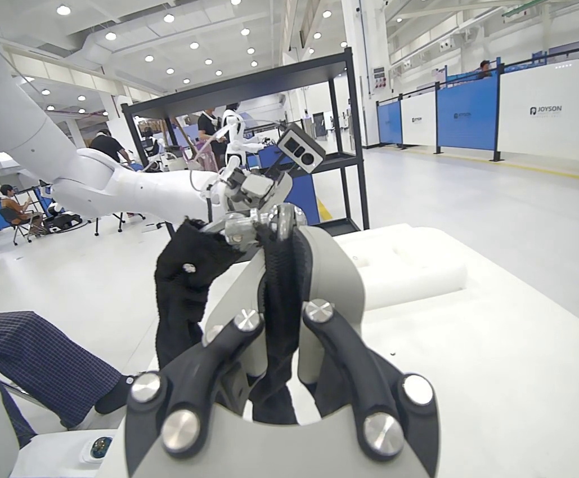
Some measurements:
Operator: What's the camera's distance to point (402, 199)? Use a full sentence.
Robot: The distance from the camera to point (402, 199) is 2.616 meters.
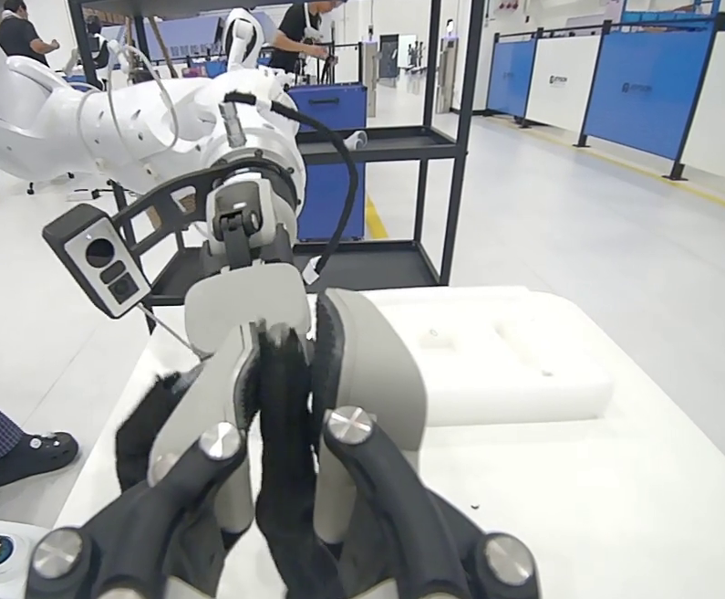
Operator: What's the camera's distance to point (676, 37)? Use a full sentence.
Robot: The distance from the camera to point (676, 37) is 3.313 meters.
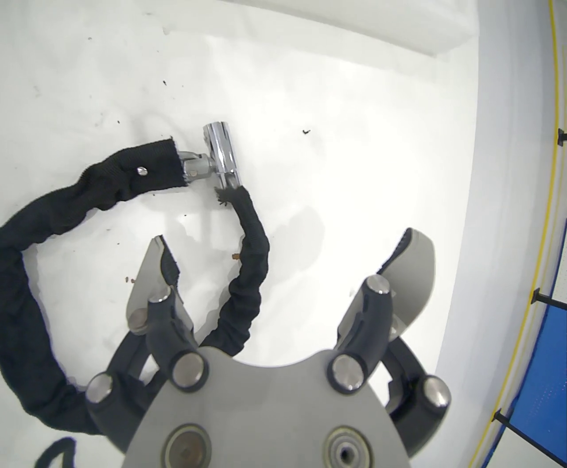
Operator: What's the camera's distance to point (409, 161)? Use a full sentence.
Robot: The distance from the camera to point (409, 161) is 0.228 meters.
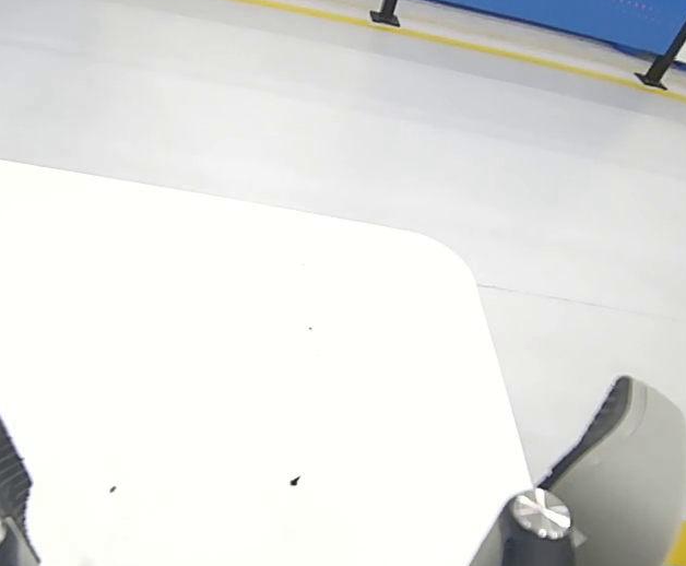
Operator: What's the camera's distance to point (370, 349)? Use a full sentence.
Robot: The distance from the camera to point (370, 349) is 0.352 meters.
